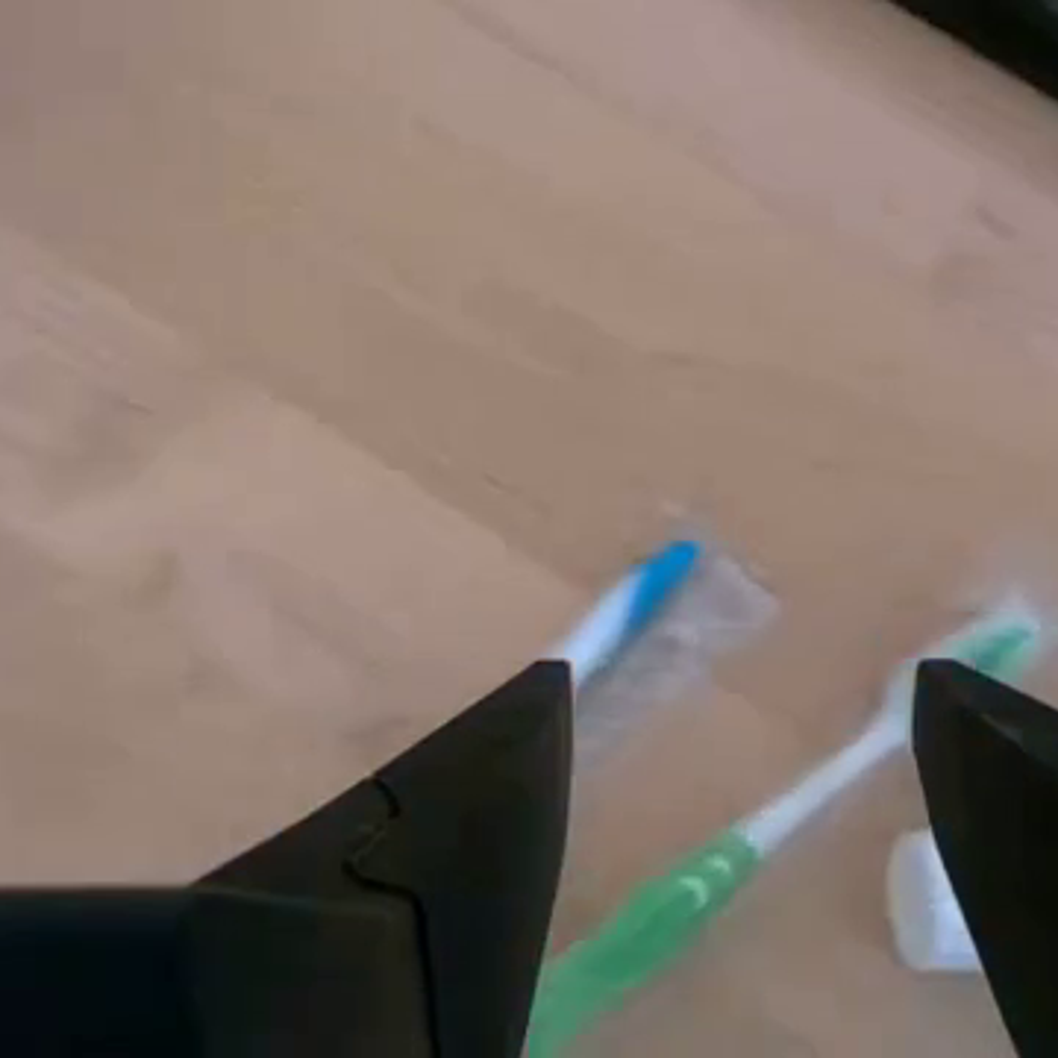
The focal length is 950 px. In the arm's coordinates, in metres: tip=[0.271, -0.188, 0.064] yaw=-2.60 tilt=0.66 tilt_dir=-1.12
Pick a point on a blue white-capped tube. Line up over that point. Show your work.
Blue white-capped tube: pixel (642, 592)
Going straight down, the gripper lands at: (681, 741)
Offset right in the image ~ -0.008 m
Offset up in the image ~ 0.026 m
Image right, in the arm's axes = (cos(yaw), sin(yaw)) = (cos(-2.60), sin(-2.60)) = (-0.857, -0.516)
Image up, in the arm's axes = (-sin(yaw), cos(yaw)) = (0.516, -0.857)
Move = offset right * image right + offset up * image up = -0.008 * (-0.857, -0.516) + 0.026 * (0.516, -0.857) = (0.020, -0.018) m
Target = tip + move = (0.271, -0.188) + (0.020, -0.018) = (0.291, -0.206) m
Length of the move = sqrt(0.020**2 + (-0.018)**2) = 0.027 m
Lined up already (within 0.02 m)? 0.027 >= 0.02, so no
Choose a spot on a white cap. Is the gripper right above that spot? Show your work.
White cap: pixel (936, 950)
Going straight down, the gripper lands at: (681, 741)
Offset right in the image ~ 0.046 m
Offset up in the image ~ -0.037 m
Image right, in the arm's axes = (cos(yaw), sin(yaw)) = (cos(-2.60), sin(-2.60)) = (-0.857, -0.516)
Image up, in the arm's axes = (-sin(yaw), cos(yaw)) = (0.516, -0.857)
Move = offset right * image right + offset up * image up = 0.046 * (-0.857, -0.516) + (-0.037) * (0.516, -0.857) = (-0.059, 0.008) m
Target = tip + move = (0.271, -0.188) + (-0.059, 0.008) = (0.212, -0.180) m
Length of the move = sqrt((-0.059)**2 + 0.008**2) = 0.060 m
Lined up (within 0.02 m)? 0.060 >= 0.02, so no
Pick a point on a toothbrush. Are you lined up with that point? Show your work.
Toothbrush: pixel (630, 950)
Going straight down, the gripper lands at: (681, 741)
Offset right in the image ~ -0.009 m
Offset up in the image ~ -0.036 m
Image right, in the arm's axes = (cos(yaw), sin(yaw)) = (cos(-2.60), sin(-2.60)) = (-0.857, -0.516)
Image up, in the arm's axes = (-sin(yaw), cos(yaw)) = (0.516, -0.857)
Move = offset right * image right + offset up * image up = -0.009 * (-0.857, -0.516) + (-0.036) * (0.516, -0.857) = (-0.011, 0.035) m
Target = tip + move = (0.271, -0.188) + (-0.011, 0.035) = (0.260, -0.153) m
Length of the move = sqrt((-0.011)**2 + 0.035**2) = 0.037 m
Lined up (within 0.02 m)? 0.037 >= 0.02, so no
